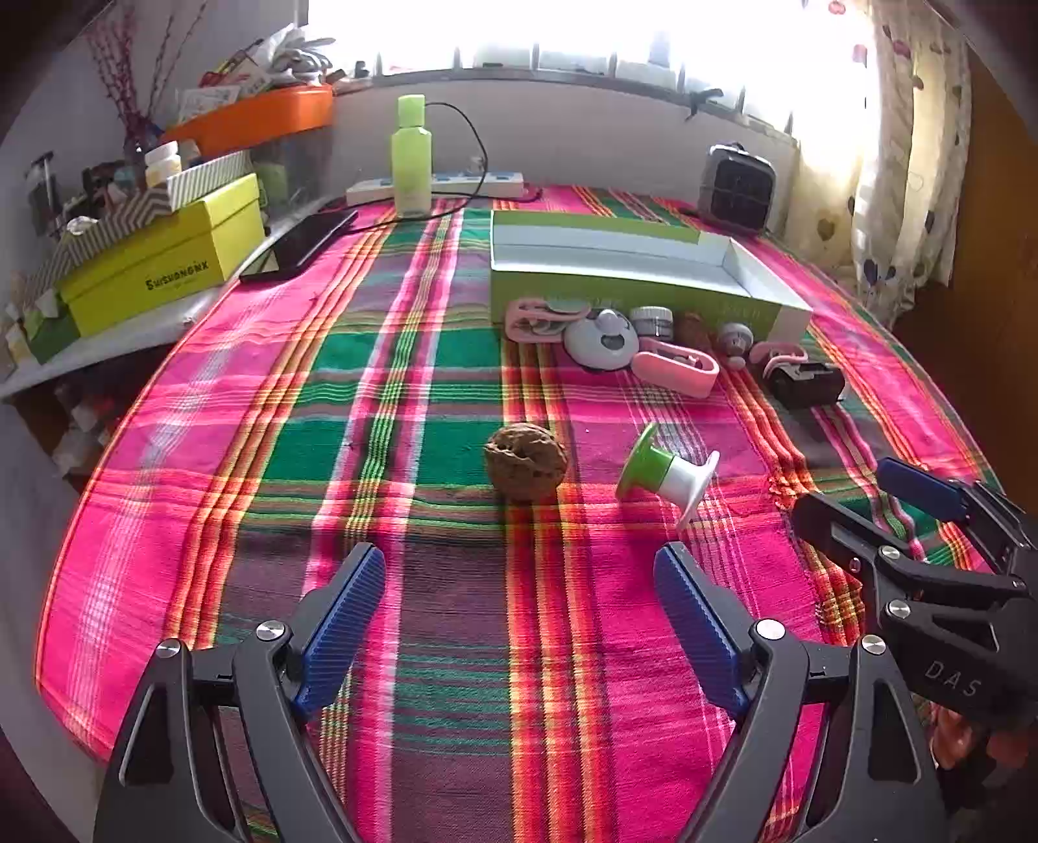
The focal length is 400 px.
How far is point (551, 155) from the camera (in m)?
0.589
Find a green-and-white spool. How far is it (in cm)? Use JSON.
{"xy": [669, 474], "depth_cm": 13.8}
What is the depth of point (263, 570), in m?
0.126
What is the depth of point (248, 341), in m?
0.225
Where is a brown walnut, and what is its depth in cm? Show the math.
Location: (526, 469)
Opposite edges: (484, 463), (568, 463)
Apparent size = 568 - 484 = 84 px
Actual size: about 3.1 cm
Distance = focal length * actual size / apparent size = 400 * 3.1 / 84 = 14.8 cm
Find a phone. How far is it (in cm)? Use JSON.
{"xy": [302, 244], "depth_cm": 32.4}
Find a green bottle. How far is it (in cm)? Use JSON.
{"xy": [410, 156], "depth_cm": 35.2}
